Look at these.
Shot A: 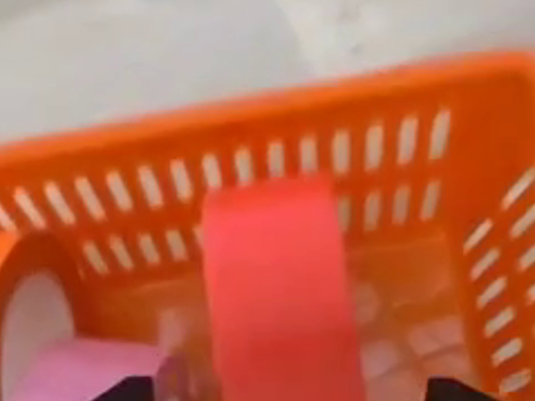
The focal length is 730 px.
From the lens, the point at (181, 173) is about 15.8 cm away.
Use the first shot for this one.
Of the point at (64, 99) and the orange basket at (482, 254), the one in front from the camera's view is the orange basket at (482, 254).
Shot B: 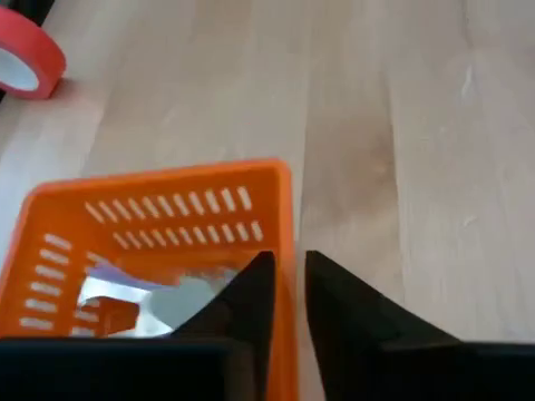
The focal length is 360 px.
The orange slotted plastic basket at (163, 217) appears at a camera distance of 15.9 cm.
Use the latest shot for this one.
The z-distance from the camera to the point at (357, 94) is 21.5 cm.
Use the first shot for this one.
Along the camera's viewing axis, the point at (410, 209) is 17.9 cm out.
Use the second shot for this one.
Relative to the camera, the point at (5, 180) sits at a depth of 23.4 cm.
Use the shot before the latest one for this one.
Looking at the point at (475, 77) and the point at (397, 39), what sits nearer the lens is the point at (475, 77).
